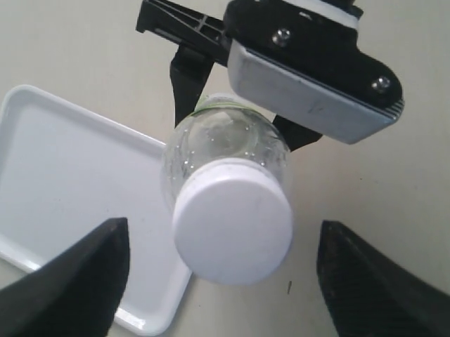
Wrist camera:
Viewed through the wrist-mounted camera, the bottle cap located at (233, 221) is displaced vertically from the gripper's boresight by 1.3 cm up.
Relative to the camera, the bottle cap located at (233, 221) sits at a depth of 10.9 cm.
